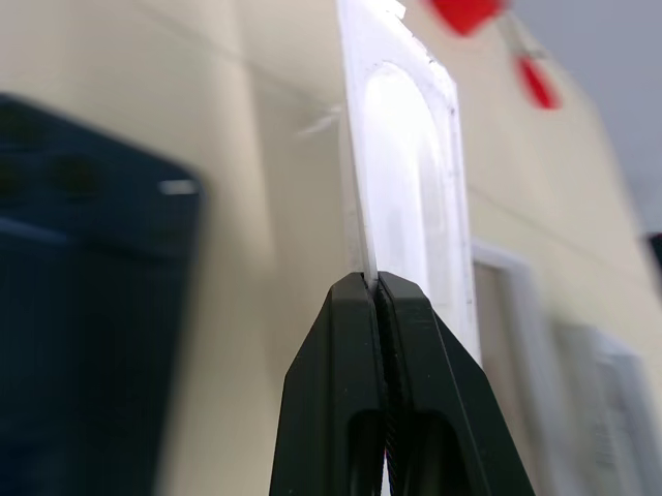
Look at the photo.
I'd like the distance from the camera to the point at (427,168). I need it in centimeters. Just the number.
17.1
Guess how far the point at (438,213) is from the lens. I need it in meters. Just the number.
0.177
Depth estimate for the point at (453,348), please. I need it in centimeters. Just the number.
6.9
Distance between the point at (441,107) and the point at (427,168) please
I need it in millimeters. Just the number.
33
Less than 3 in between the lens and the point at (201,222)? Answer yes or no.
No.
